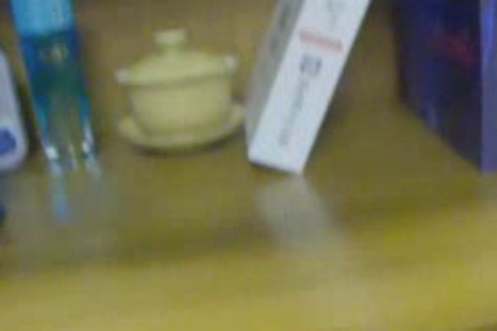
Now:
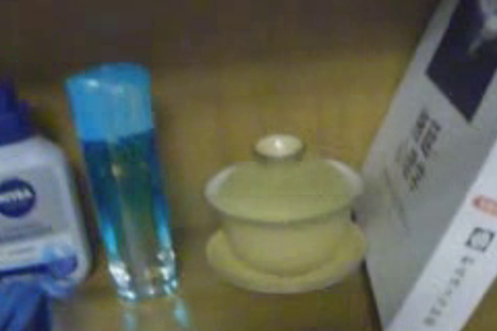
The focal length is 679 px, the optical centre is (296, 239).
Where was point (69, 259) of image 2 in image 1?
[9, 138]
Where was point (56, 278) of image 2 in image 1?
out of view
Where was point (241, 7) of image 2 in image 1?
out of view
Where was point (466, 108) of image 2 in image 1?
out of view
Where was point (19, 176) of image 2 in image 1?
out of view
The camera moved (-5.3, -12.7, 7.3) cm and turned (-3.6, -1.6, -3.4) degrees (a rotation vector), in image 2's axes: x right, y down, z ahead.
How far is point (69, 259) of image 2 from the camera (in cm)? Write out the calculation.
Match in image 1: (9, 138)
Lens distortion: too large to triangulate
Depth ≈ 35.3 cm
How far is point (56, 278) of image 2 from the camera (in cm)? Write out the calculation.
Match in image 1: out of view, so can't triangulate
Depth ≈ 35.5 cm
